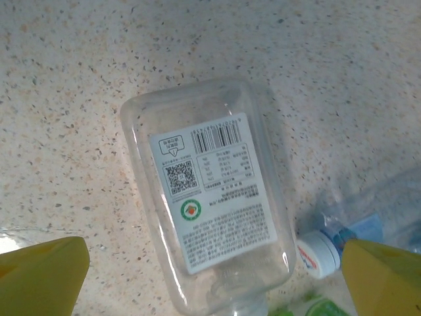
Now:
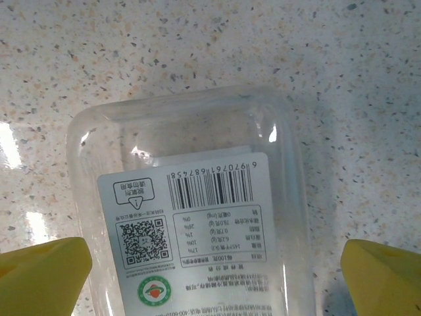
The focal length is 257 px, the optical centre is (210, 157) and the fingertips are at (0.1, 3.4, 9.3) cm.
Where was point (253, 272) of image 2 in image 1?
[248, 185]
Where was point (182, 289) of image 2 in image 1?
[207, 206]
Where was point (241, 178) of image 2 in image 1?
[233, 129]
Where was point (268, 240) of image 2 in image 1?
[254, 163]
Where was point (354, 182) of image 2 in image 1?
[301, 138]
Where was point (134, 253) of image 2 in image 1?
[176, 186]
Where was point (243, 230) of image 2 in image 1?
[238, 160]
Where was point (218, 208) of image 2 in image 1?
[222, 149]
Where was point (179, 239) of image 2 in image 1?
[202, 172]
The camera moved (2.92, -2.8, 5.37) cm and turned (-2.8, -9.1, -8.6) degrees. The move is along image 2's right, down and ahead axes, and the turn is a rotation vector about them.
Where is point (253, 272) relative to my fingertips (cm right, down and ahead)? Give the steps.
Match in image 1: (248, 185)
Lens distortion: small
With the camera's turn undone = (248, 185) rotated by (2.8, 9.1, 8.6) degrees = (287, 182)
Parallax in y = 182 - 272 = -90 px
Pixels from centre = 182 - 157 = 25 px
Depth = (focal length × move down - pixels from centre × move ahead) / parallax = (257 × (-2.8) - 25 × 5.37) / (-90) = (-719.6 - 134.25) / (-90) = -853.85 / (-90) = 9.5 cm
Right of the camera = (x - centre x) × depth / focal length = (253 - 210) × 9.5 / 257 = 1.6 cm
Down from the camera = (y - centre y) × depth / focal length = (272 - 157) × 9.5 / 257 = 4.3 cm
From the fingertips = (right, down, depth) - fingertips = (1.6, 4.3, 9.5) - (0.1, 3.4, 9.3) = (1.5, 0.9, 0.2) cm
Between the fingers? yes
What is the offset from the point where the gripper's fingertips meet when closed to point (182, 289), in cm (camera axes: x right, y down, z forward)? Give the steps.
Match in image 1: (207, 206)
Lens distortion: small
With the camera's turn undone = (207, 206) rotated by (2.8, 9.1, 8.6) degrees = (241, 196)
Parallax in y = 196 - 289 = -93 px
Pixels from centre = 196 - 157 = 39 px
Depth = (focal length × move down - pixels from centre × move ahead) / parallax = (257 × (-2.8) - 39 × 5.37) / (-93) = (-719.6 - 209.43) / (-93) = -929.03 / (-93) = 10.0 cm
Right of the camera = (x - centre x) × depth / focal length = (182 - 210) × 10.0 / 257 = -1.1 cm
Down from the camera = (y - centre y) × depth / focal length = (289 - 157) × 10.0 / 257 = 5.1 cm
From the fingertips = (right, down, depth) - fingertips = (-1.1, 5.1, 10.0) - (0.1, 3.4, 9.3) = (-1.2, 1.7, 0.7) cm
Between the fingers? no
